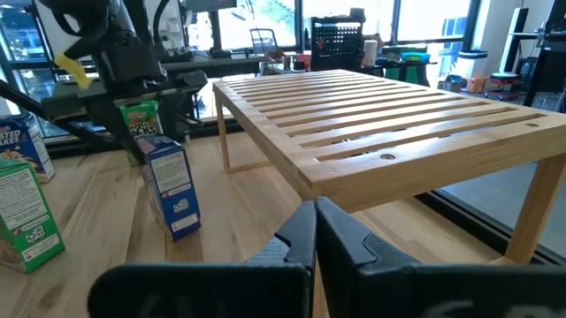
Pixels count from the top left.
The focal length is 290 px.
Prompt: is the green cereal box at column 30, row 237 left of your jaws? Return JSON.
Response: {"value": true}

Prompt: In this photo, with respect to the green cereal box at column 30, row 237, does the blue cereal box at column 168, row 177 appear left or right? Return JSON.
Response: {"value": "right"}

Prompt: In screen terms, is the blue cereal box at column 168, row 177 up or down from the green cereal box at column 30, row 237? Return JSON.
Response: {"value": "up"}

